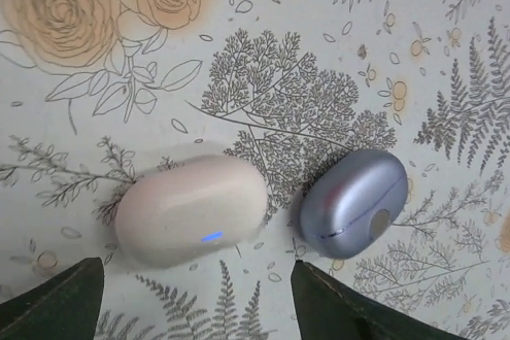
Left/right offset of the white charging case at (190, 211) with respect to the end effector (metres)?
left: 0.003
Give me the range from the camera to the white charging case. Give it in metres. Digits only.
0.157
